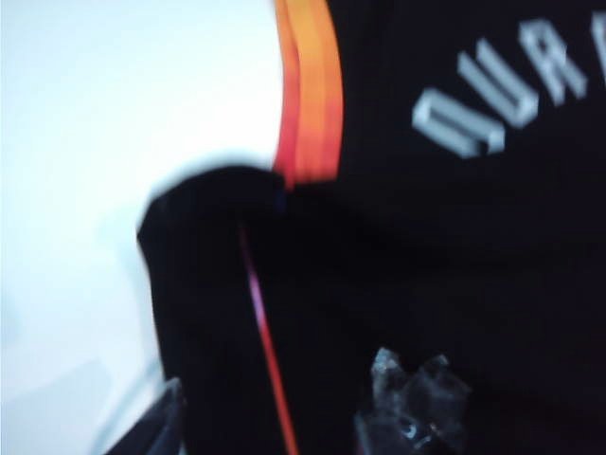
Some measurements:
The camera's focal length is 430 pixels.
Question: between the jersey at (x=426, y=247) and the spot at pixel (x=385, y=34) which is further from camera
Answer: the spot at pixel (x=385, y=34)

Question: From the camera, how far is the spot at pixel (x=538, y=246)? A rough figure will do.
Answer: 18 centimetres

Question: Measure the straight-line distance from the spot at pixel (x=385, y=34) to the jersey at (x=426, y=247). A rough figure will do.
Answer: 11 centimetres

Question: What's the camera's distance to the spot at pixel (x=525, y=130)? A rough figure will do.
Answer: 20 centimetres

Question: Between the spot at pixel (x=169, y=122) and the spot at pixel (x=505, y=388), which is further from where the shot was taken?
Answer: the spot at pixel (x=169, y=122)

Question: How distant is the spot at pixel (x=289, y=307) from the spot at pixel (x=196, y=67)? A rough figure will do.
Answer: 12 centimetres

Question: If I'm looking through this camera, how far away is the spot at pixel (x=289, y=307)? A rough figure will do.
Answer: 16 centimetres

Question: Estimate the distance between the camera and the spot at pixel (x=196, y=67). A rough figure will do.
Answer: 20 centimetres

